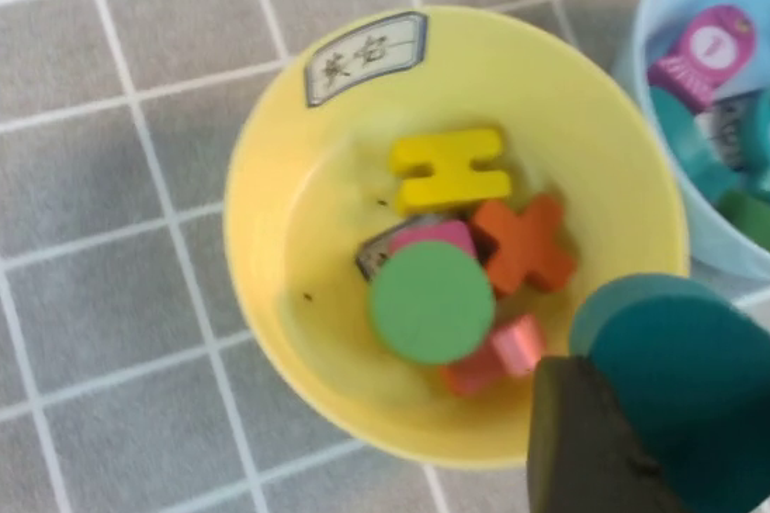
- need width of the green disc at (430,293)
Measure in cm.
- Looks like 3.4 cm.
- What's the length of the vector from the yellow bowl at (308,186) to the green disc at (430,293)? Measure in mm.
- Straight line: 50 mm.
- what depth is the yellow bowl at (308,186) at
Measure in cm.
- About 25.0 cm from the camera.
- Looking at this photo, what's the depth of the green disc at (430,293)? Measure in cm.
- I'd estimate 23.3 cm.
